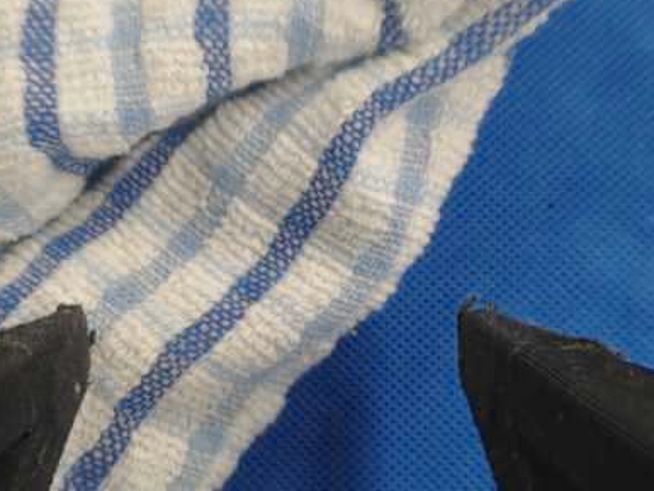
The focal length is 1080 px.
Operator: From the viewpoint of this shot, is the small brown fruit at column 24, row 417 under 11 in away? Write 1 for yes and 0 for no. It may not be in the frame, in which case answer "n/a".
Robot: n/a
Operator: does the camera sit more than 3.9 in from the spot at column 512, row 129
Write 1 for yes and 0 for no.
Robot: 1
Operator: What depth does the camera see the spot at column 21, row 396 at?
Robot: 5.2 in
